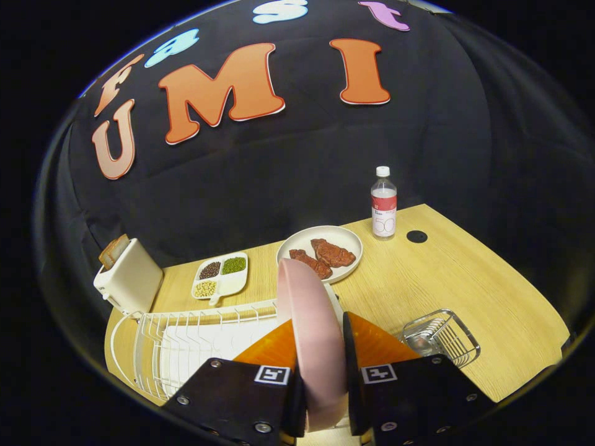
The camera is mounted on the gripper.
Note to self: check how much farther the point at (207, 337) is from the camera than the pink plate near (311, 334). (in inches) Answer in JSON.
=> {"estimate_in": 8.2}
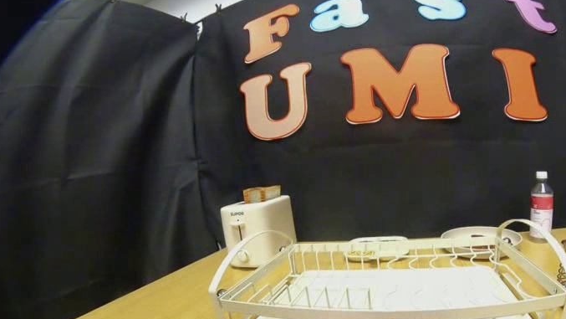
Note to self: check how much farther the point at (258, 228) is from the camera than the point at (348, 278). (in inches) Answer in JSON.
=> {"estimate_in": 5.8}
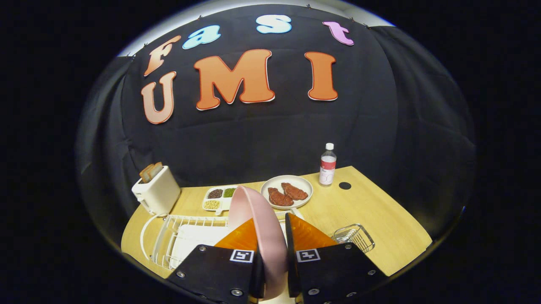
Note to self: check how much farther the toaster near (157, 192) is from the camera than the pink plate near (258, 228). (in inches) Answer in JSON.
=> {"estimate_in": 10.5}
